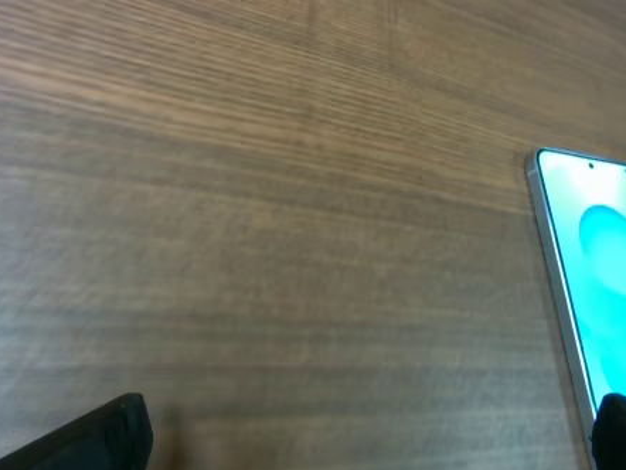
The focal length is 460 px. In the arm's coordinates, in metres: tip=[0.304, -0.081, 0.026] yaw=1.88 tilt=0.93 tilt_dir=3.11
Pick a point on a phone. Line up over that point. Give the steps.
Phone: pixel (623, 324)
Spot straight below the gripper: (313, 425)
Gap right in the image ≈ 0.128 m
Gap up in the image ≈ 0.041 m
Image right, in the arm's axes = (cos(yaw), sin(yaw)) = (cos(1.88), sin(1.88)) = (-0.304, 0.953)
Image up, in the arm's axes = (-sin(yaw), cos(yaw)) = (-0.953, -0.304)
Move = gap right × image right + gap up × image up = 0.128 × (-0.304, 0.953) + 0.041 × (-0.953, -0.304) = (-0.078, 0.110) m
New position = tip + move = (0.304, -0.081) + (-0.078, 0.110) = (0.226, 0.029) m
Length of the move = √((-0.078)² + 0.110²) = 0.135 m
Lined up before the move (within 0.02 m)? 0.135 ≥ 0.02, so no
